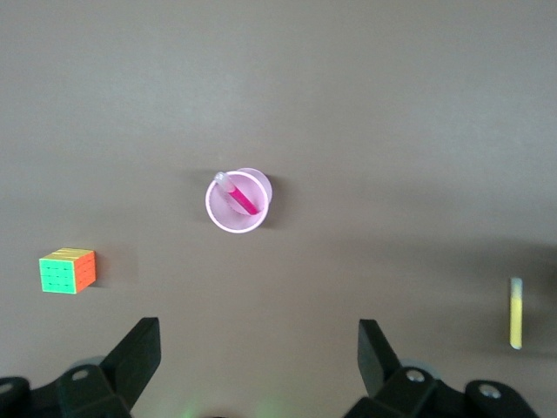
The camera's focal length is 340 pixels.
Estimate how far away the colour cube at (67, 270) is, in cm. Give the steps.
Real size ≈ 8.2 cm
Edges: (67, 248), (67, 293)
Size in the image = 293 − 248 = 45 px
Depth = focal length × real size ÷ size in the image = 340 × 8.2 ÷ 45 = 62.0 cm
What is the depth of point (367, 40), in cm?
51.7
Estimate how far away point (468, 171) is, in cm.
54.7
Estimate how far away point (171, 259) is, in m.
0.61
